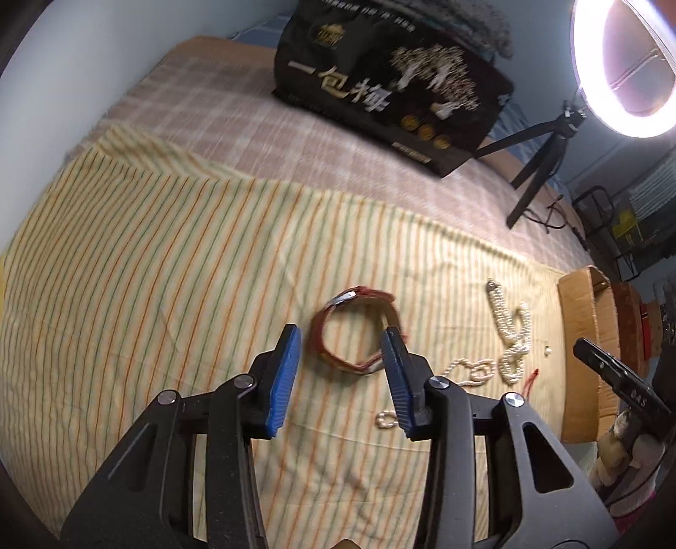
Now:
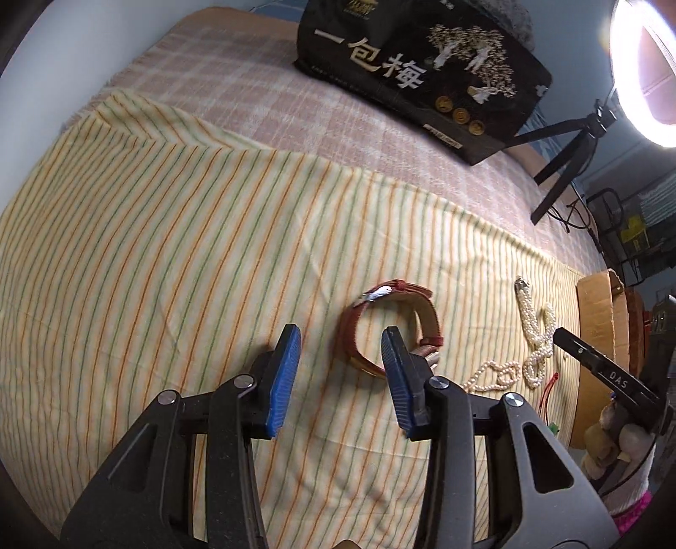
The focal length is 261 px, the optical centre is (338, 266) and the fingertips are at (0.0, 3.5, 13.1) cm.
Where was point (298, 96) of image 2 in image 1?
[276, 125]
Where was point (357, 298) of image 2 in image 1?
[326, 304]
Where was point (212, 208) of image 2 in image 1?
[202, 231]
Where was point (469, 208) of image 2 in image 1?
[437, 218]
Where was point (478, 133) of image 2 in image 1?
[444, 146]
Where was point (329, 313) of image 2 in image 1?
[303, 317]
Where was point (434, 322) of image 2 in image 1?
[398, 323]
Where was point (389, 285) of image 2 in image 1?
[353, 291]
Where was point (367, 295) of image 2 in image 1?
[333, 300]
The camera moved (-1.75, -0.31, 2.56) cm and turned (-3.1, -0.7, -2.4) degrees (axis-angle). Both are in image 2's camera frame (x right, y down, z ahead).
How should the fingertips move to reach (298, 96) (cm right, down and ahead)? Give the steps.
In image 1: (276, 125)
Lens distortion: too large to triangulate
Depth by eye ≈ 19.5 cm
Right of the camera ≈ -3.5 cm
Down from the camera ≈ -15.2 cm
Offset = (right, down, depth) - fingertips = (-3.5, -15.2, 19.5) - (0.0, 3.5, 13.1) = (-3.5, -18.7, 6.4) cm
Between the fingers? no
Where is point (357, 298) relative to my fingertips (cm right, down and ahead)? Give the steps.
In image 1: (326, 304)
Lens distortion: small
Without the rotation = (326, 304) rotated by (3.1, 0.7, 2.4) degrees = (328, 289)
Parallax in x = 328 - 357 = -29 px
Pixels from centre = 328 - 338 = -10 px
Depth = (focal length × move right - pixels from centre × move ahead) / parallax = (261 × (-1.75) - (-10) × 2.56) / (-29) = (-456.75 - (-25.6)) / (-29) = -431.15 / (-29) = 14.9 cm
Right of the camera = (x - centre x) × depth / focal length = (357 - 338) × 14.9 / 261 = 1.1 cm
Down from the camera = (y - centre y) × depth / focal length = (298 - 266) × 14.9 / 261 = 1.8 cm
Offset = (right, down, depth) - fingertips = (1.1, 1.8, 14.9) - (0.0, 3.5, 13.1) = (1.1, -1.7, 1.8) cm
Between the fingers? no
